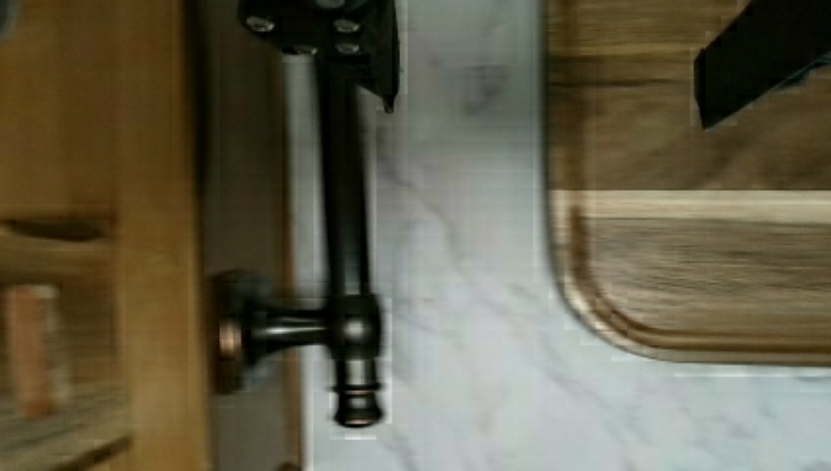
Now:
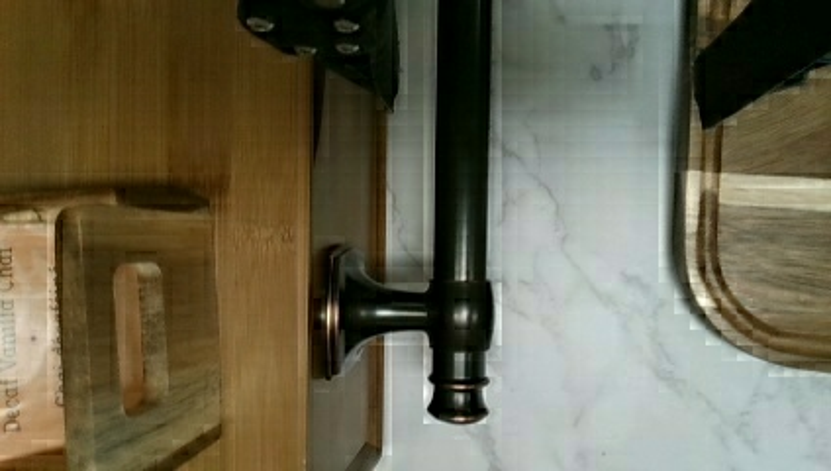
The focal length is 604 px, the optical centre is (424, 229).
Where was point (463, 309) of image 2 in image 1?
[353, 319]
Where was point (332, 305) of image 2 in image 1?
[233, 325]
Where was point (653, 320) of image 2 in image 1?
[542, 325]
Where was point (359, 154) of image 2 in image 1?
[259, 190]
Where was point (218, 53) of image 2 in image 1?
[111, 104]
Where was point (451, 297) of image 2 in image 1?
[342, 309]
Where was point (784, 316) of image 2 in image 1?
[652, 311]
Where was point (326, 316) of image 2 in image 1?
[227, 335]
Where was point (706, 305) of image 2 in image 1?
[580, 308]
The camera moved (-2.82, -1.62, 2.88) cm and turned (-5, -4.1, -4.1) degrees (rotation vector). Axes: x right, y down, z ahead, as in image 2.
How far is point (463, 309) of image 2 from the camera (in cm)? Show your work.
Same point in image 1: (353, 319)
Lens distortion: small
With the camera's turn undone = (353, 319) rotated by (5, 4.1, 4.1) degrees = (393, 262)
Parallax in x = 393 - 463 = -70 px
Pixels from centre = 393 - 424 = -31 px
Depth = (focal length * move right - pixels from centre * move ahead) / parallax = (604 * (-2.82) - (-31) * 2.88) / (-70) = (-1703.28 - (-89.28)) / (-70) = -1614 / (-70) = 23.1 cm
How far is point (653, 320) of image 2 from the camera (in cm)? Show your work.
Same point in image 1: (542, 325)
Lens distortion: small
With the camera's turn undone = (542, 325) rotated by (5, 4.1, 4.1) degrees = (581, 282)
Parallax in x = 581 - 653 = -72 px
Pixels from centre = 581 - 424 = 157 px
Depth = (focal length * move right - pixels from centre * move ahead) / parallax = (604 * (-2.82) - 157 * 2.88) / (-72) = (-1703.28 - 452.16) / (-72) = -2155.44 / (-72) = 29.9 cm
